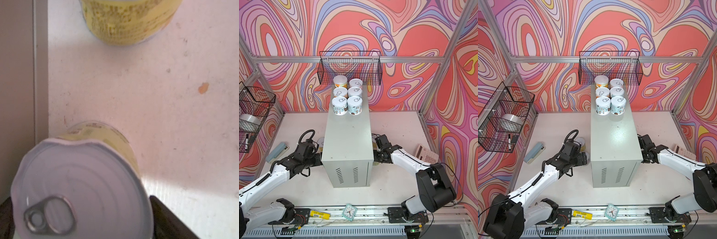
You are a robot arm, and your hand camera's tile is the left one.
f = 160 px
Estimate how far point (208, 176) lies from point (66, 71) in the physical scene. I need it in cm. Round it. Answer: It's about 14 cm.
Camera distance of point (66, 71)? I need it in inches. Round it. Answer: It's about 5 in away.
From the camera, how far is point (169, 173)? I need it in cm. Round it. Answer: Close to 14 cm.
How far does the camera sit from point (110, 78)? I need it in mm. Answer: About 131 mm.
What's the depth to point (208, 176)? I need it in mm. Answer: It's 139 mm away.
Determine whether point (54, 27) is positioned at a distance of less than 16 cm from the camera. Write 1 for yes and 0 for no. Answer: 1
